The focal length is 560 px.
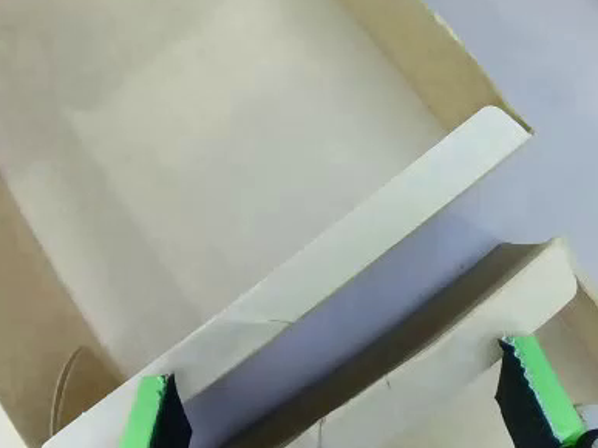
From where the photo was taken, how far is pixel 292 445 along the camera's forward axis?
149 millimetres

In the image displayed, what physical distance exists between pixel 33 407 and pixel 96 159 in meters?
0.122

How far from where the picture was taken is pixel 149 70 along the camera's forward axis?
0.253 metres

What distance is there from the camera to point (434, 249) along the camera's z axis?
233 mm

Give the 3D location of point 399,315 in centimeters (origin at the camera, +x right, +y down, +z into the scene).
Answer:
(4.3, 3.9, 23.3)

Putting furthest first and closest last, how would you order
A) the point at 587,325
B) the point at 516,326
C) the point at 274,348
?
1. the point at 274,348
2. the point at 587,325
3. the point at 516,326

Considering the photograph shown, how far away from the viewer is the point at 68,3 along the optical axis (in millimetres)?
261

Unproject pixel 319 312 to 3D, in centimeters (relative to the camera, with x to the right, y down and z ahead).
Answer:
(0.8, 3.7, 23.5)

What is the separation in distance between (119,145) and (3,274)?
0.264 feet

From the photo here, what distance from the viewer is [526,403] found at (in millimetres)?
117

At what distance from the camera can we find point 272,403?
9.30 inches

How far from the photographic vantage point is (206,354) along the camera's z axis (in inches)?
5.95

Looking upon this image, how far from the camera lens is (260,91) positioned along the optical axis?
0.805 feet

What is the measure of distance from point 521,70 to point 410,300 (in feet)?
0.376

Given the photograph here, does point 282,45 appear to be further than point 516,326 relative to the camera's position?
Yes

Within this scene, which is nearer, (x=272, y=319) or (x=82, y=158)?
(x=272, y=319)

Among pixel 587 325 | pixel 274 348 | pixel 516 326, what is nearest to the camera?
pixel 516 326

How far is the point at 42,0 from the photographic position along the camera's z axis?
26.4 centimetres

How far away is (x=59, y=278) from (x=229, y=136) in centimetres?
10.7

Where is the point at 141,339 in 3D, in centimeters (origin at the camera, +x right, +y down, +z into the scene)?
(-7.2, 5.3, 24.7)

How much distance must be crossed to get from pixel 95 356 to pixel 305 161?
129 millimetres

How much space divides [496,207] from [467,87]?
7.2 cm

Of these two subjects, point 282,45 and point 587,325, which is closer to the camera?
point 587,325
